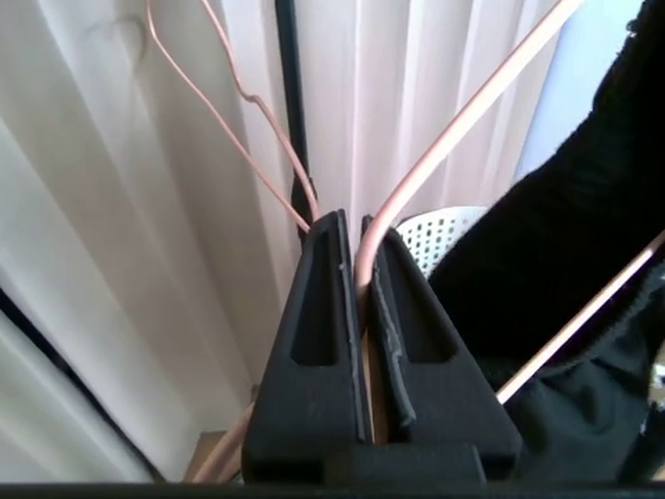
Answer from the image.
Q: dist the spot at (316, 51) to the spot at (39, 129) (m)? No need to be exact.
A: Roughly 0.41m.
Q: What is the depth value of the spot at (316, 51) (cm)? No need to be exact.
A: Close to 71cm.
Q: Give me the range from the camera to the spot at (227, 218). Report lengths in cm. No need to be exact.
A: The camera is 79cm from the spot at (227, 218).
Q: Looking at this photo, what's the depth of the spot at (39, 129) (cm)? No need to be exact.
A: I'd say 50cm.
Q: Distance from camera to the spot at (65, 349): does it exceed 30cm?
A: Yes
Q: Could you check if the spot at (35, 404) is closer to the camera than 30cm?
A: No
